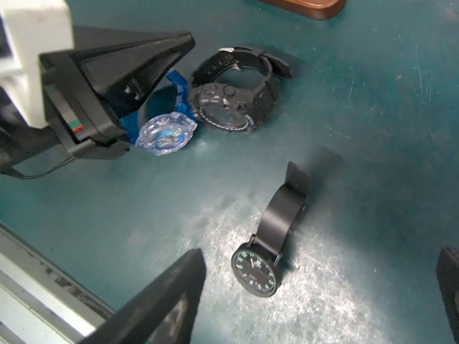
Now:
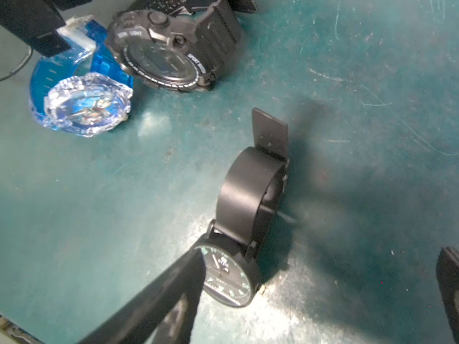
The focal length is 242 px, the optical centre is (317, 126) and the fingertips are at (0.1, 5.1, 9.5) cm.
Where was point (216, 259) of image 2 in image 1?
[253, 261]
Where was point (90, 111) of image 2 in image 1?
[167, 138]
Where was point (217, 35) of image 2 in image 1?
[265, 99]
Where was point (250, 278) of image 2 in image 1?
[276, 277]
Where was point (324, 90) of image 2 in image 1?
[337, 144]
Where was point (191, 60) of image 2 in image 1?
[246, 118]
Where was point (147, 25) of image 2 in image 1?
[222, 95]
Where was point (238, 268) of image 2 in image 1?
[268, 269]
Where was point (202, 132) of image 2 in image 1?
[244, 163]
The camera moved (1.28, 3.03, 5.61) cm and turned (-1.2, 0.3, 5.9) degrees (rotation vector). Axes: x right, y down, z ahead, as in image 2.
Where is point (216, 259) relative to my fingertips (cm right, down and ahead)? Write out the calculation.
Same point in image 1: (253, 261)
Lens distortion: small
With the camera's turn undone = (253, 261) rotated by (1.2, -0.3, -5.9) degrees = (266, 260)
Parallax in x = 266 − 216 = 50 px
Pixels from centre = 266 − 317 = -51 px
Depth = (focal length × move right − pixels from centre × move ahead) ÷ parallax = (242 × 1.28 − (-51) × 5.61) ÷ 50 = (309.76 − (-286.11)) ÷ 50 = 595.87 ÷ 50 = 11.9 cm
Right of the camera ≈ -5.0 cm
Down from the camera ≈ 6.2 cm
From the fingertips = (right, down, depth) − fingertips = (-5.0, 6.2, 11.9) − (0.1, 5.1, 9.5) = (-5.1, 1.1, 2.4) cm
Between the fingers? no
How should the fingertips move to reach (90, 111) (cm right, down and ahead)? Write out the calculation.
Same point in image 1: (167, 138)
Lens distortion: small
With the camera's turn undone = (167, 138) rotated by (1.2, -0.3, -5.9) degrees = (167, 148)
Parallax in x = 167 − 90 = 77 px
Pixels from centre = 167 − 317 = -150 px
Depth = (focal length × move right − pixels from centre × move ahead) ÷ parallax = (242 × 1.28 − (-150) × 5.61) ÷ 77 = (309.76 − (-841.5)) ÷ 77 = 1151.26 ÷ 77 = 15.0 cm
Right of the camera = (x − centre x) × depth ÷ focal length = (90 − 317) × 15.0 ÷ 242 = -14.1 cm
Down from the camera = (y − centre y) × depth ÷ focal length = (111 − 126) × 15.0 ÷ 242 = -0.9 cm
From the fingertips = (right, down, depth) − fingertips = (-14.1, -0.9, 15.0) − (0.1, 5.1, 9.5) = (-14.2, -6.0, 5.5) cm
Between the fingers? no
